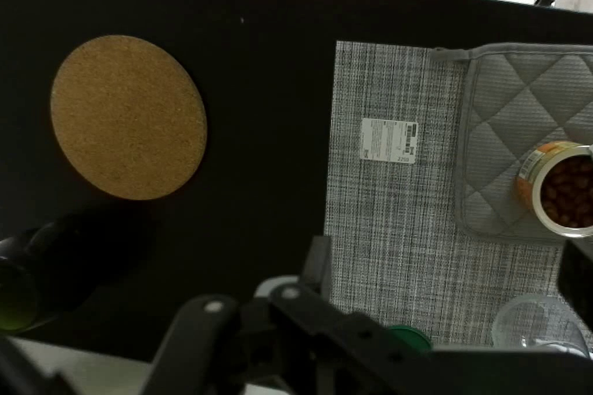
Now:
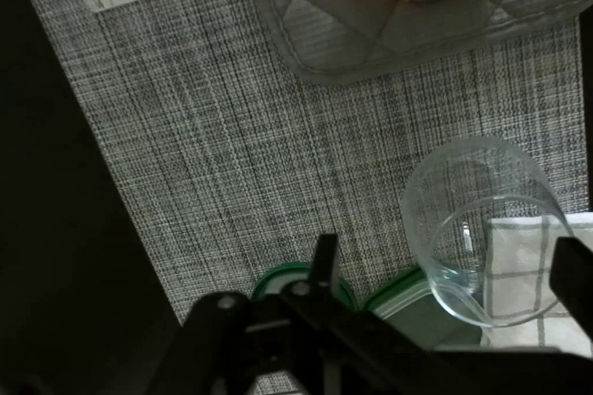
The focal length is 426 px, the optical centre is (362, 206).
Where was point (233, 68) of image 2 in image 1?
[423, 211]
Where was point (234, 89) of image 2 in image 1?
[419, 221]
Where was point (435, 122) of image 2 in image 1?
[523, 276]
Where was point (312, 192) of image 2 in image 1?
[437, 289]
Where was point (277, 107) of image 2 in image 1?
[438, 238]
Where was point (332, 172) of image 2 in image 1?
[454, 282]
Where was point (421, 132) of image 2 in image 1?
[514, 278]
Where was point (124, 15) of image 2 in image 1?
[376, 165]
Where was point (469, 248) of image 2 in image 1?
hidden
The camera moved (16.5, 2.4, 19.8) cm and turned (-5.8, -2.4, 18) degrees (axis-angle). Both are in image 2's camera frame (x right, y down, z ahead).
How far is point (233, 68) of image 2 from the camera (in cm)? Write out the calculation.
Same point in image 1: (423, 211)
Lens distortion: small
Without the rotation = (423, 211) rotated by (5.8, 2.4, -18) degrees = (433, 146)
Disparity in x = 433 − 233 = 200 px
Pixels from centre = 433 − 362 = 71 px
Depth = (focal length × move right − pixels from centre × move ahead) ÷ disparity = (426 × 16.5 − 71 × 19.8) ÷ 200 = (7029 − 1405.8) ÷ 200 = 5623.2 ÷ 200 = 28.1 cm
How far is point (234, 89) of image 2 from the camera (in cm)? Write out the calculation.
Same point in image 1: (419, 221)
Lens distortion: small
Without the rotation = (419, 221) rotated by (5.8, 2.4, -18) degrees = (432, 157)
Disparity in x = 432 − 234 = 198 px
Pixels from centre = 432 − 362 = 70 px
Depth = (focal length × move right − pixels from centre × move ahead) ÷ disparity = (426 × 16.5 − 70 × 19.8) ÷ 198 = (7029 − 1386) ÷ 198 = 5643 ÷ 198 = 28.5 cm
